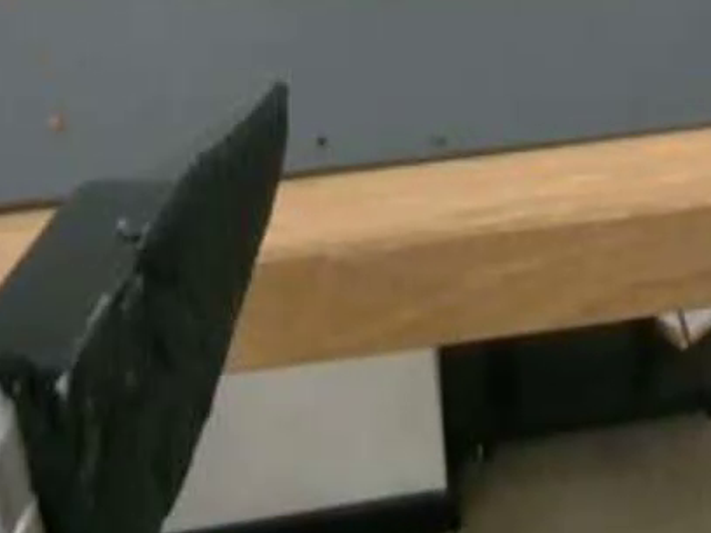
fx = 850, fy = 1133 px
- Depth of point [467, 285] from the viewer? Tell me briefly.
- About 192 millimeters from the camera.
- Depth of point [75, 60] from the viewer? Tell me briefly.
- About 276 millimeters from the camera.
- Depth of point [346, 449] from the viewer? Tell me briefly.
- About 1126 millimeters from the camera.
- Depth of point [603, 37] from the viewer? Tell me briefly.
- About 238 millimeters from the camera.
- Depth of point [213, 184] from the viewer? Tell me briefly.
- About 113 millimeters from the camera.
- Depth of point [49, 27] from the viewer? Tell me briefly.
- About 297 millimeters from the camera.
